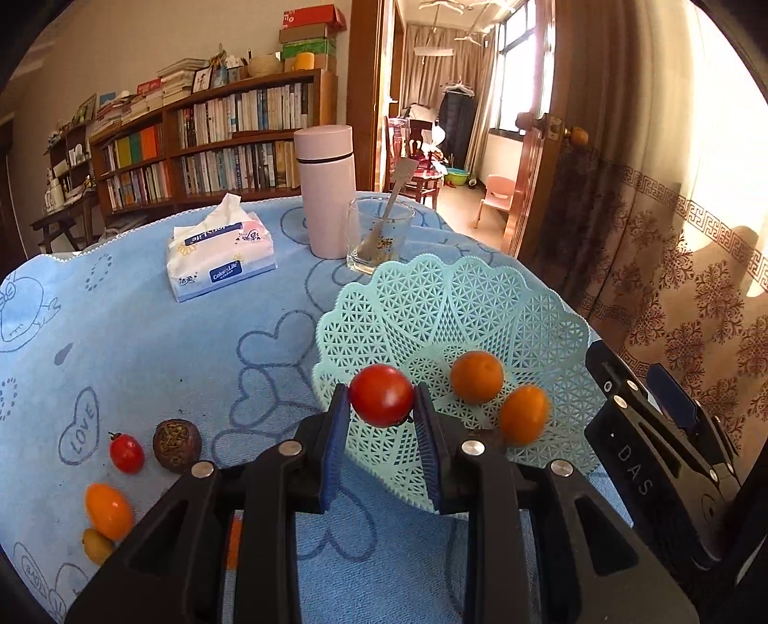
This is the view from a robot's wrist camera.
- If the robot collected items in top-down order as shown in the photo, which of the dark brown round fruit at (176, 444) or the tissue pack would be collected later?
- the dark brown round fruit
- Would a gripper nudging the tissue pack straight to the image's vertical midline push it right or left?
- right
- Tracing a straight line with your finger from the pink flask toward the dark brown round fruit at (176, 444), do you move left or right?
- left
- In a largest-first ranking, would it be wrong to place the red cherry tomato at (380, 395) ahead of the tissue pack?
- yes
- If the camera turned away from the tissue pack by mistake, from which edge of the view would the tissue pack leave, right or left?
- left
- If this photo were flipped left-to-right, on which side would the dark brown round fruit at (176, 444) appear, right or left?
- right
